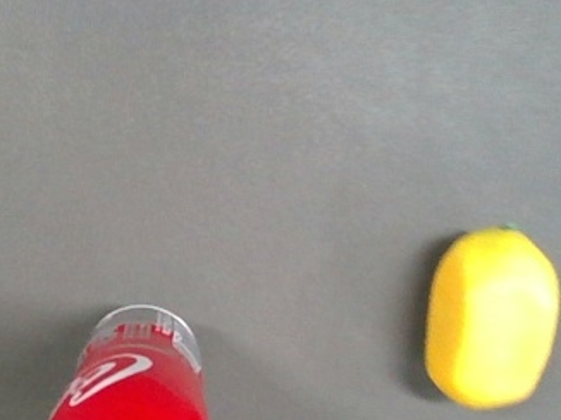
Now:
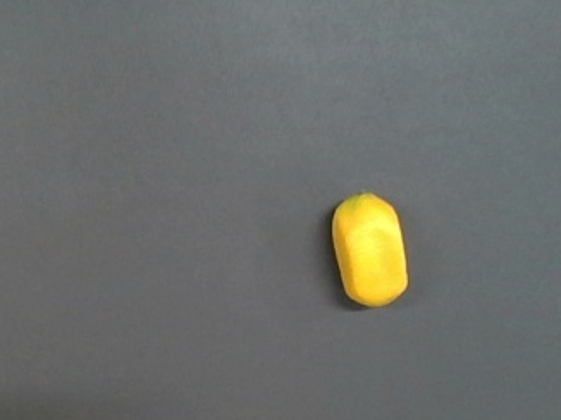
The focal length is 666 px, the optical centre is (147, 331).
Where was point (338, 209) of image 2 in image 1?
[461, 242]
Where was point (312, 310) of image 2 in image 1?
[364, 381]
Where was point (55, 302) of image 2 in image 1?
out of view
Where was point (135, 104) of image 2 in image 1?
out of view
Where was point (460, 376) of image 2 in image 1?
out of view
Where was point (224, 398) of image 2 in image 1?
out of view
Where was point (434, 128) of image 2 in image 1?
out of view
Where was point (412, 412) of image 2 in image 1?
out of view
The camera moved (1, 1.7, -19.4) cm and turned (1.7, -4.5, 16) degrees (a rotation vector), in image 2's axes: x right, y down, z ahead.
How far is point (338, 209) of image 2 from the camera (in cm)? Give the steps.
In image 1: (461, 242)
Lens distortion: small
Corrected for the turn = (461, 242) rotated by (-1.7, 4.5, -16) degrees = (489, 165)
Shift in x = 489 − 338 = 151 px
Pixels from centre = 489 − 147 = 342 px
Depth = (focal length × move right − pixels from centre × move ahead) / shift = (666 × 1 − 342 × (-19.4)) / 151 = (666 − (-6634.8)) / 151 = 7300.8 / 151 = 48.3 cm
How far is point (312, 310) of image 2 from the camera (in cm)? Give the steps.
In image 1: (364, 381)
Lens distortion: small
Corrected for the turn = (364, 381) rotated by (-1.7, 4.5, -16) degrees = (432, 331)
Shift in x = 432 − 312 = 120 px
Pixels from centre = 432 − 147 = 285 px
Depth = (focal length × move right − pixels from centre × move ahead) / shift = (666 × 1 − 285 × (-19.4)) / 120 = (666 − (-5529)) / 120 = 6195 / 120 = 51.6 cm
